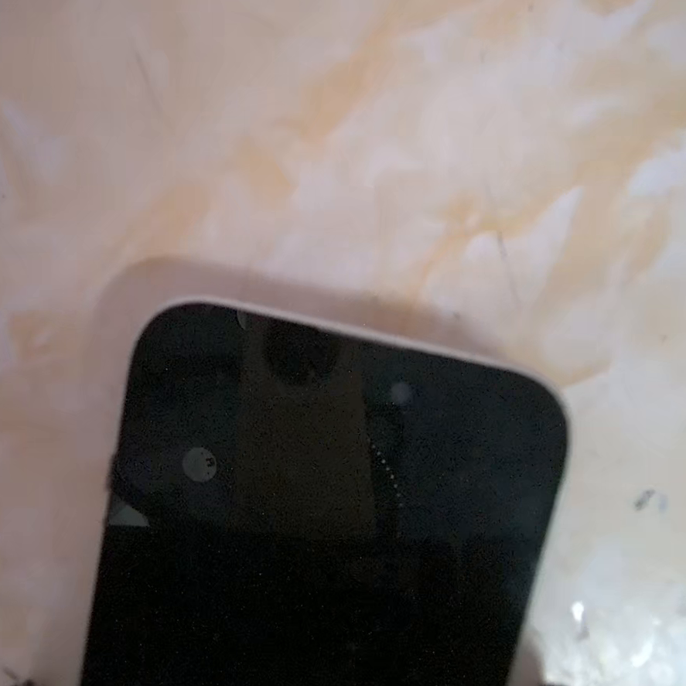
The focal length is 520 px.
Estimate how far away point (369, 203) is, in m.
0.09
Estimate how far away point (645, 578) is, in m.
0.10
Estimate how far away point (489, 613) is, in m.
0.09
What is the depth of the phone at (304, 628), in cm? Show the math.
Actual span ≈ 7.5 cm
Edges: (95, 589), (509, 668)
Span in the image = √((509 - 95)² + (668 - 589)²) = 421 px
Distance = focal length · actual span / span in the image = 520 · 7.5 / 421 = 9.3 cm
